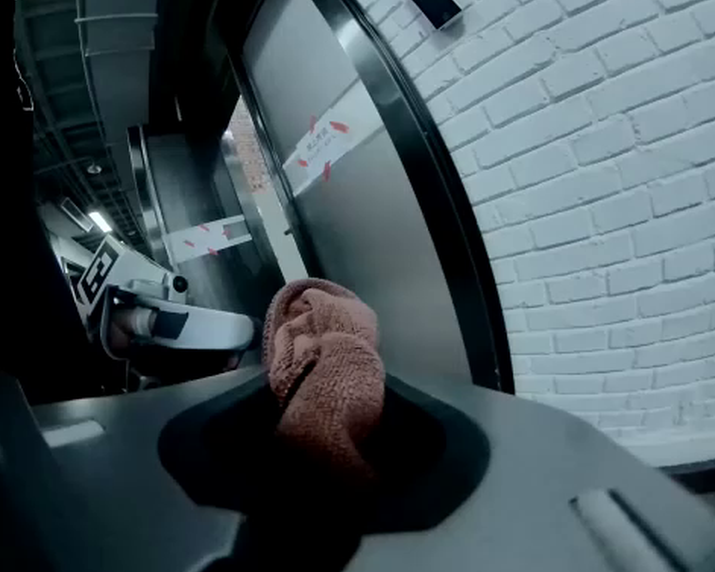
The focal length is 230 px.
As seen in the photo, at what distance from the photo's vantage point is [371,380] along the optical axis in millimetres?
90

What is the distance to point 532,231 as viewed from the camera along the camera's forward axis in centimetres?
39.6

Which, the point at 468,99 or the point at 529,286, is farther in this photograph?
the point at 529,286

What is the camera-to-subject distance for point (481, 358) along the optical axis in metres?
0.539

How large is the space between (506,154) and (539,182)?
84mm

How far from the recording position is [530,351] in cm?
48.7

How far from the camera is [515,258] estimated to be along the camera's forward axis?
44.0 centimetres

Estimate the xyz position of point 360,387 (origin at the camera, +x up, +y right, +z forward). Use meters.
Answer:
(-0.039, 0.002, 0.087)

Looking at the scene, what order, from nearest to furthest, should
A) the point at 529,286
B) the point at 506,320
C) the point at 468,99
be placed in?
the point at 468,99
the point at 529,286
the point at 506,320

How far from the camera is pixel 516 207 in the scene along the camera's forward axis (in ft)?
1.301

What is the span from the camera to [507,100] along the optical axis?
0.312m

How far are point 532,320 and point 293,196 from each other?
119.9 cm

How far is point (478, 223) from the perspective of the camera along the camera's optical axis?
46.2 centimetres

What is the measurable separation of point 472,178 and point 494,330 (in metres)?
0.340

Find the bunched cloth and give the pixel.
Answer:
(327, 366)

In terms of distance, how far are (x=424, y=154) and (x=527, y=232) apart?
0.267 m

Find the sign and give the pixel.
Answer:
(331, 144)

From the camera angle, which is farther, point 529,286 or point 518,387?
point 518,387

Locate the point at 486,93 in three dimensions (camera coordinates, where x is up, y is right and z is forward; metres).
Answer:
(0.362, 0.265, 0.328)
